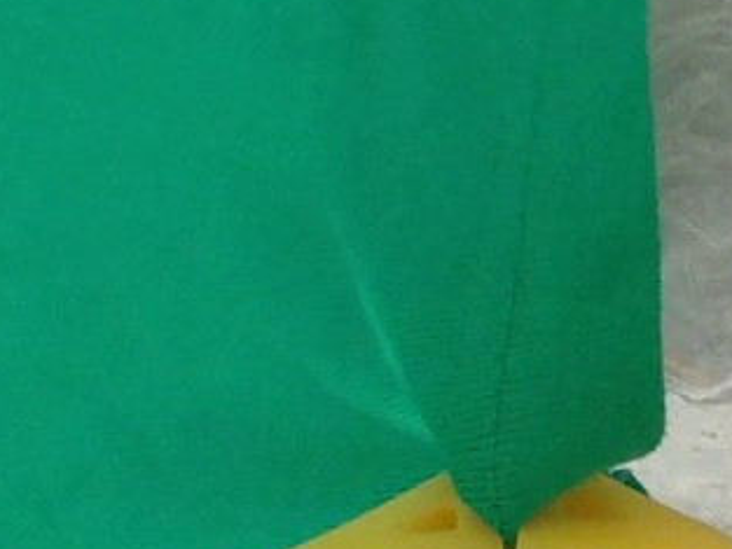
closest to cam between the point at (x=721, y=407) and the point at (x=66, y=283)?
point at (x=721, y=407)
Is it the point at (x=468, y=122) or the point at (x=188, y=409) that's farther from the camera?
point at (x=188, y=409)
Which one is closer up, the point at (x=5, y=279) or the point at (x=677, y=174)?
point at (x=677, y=174)
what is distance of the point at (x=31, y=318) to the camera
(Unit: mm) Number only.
232
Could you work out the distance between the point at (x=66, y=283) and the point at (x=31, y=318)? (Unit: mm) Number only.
14
